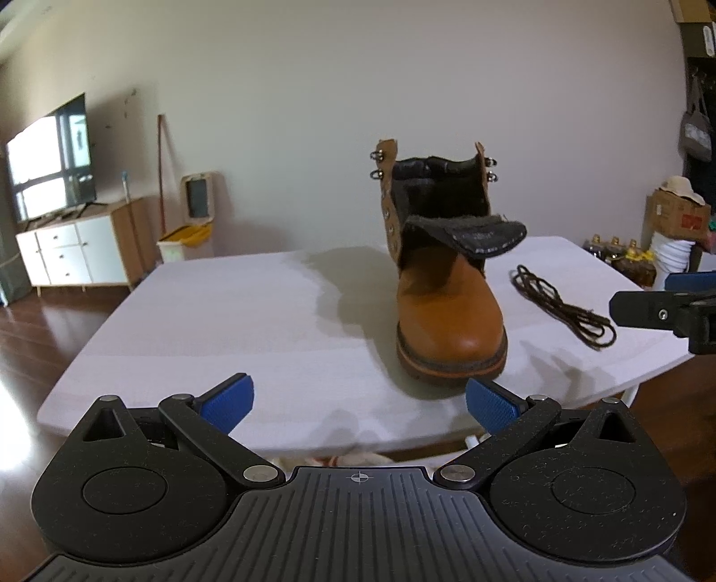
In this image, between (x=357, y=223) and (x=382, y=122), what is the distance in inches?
21.04

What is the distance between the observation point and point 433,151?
146.9 cm

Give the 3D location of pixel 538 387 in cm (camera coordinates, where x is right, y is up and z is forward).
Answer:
(15.0, -7.4, 24.3)

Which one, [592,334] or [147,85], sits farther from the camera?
[147,85]

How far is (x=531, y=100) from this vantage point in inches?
49.71

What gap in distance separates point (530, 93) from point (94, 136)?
2537 millimetres

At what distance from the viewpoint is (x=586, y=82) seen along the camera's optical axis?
1.142 m

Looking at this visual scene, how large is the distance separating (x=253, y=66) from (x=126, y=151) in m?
0.934

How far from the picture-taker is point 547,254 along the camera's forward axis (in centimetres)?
49.6

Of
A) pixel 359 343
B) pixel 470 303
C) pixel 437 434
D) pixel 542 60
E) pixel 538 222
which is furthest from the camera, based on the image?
pixel 538 222

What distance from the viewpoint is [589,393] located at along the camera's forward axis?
0.226 metres

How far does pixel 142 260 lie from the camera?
68.06 inches

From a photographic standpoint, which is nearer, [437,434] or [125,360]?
[437,434]

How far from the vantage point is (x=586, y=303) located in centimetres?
35.3

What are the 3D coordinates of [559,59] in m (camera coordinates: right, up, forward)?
(1.010, 1.196, 1.116)

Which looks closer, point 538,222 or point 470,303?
point 470,303

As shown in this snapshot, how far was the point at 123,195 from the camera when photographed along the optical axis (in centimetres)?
163.5

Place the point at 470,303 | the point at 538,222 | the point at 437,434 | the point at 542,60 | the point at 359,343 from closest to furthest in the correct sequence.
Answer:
the point at 437,434
the point at 470,303
the point at 359,343
the point at 542,60
the point at 538,222

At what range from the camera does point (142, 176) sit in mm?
1585

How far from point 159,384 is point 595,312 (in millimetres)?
484

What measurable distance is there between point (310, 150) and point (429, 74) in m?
0.694

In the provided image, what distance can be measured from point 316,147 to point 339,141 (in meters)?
0.116

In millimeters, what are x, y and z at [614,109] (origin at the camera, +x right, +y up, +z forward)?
(1384, 1022, 1173)
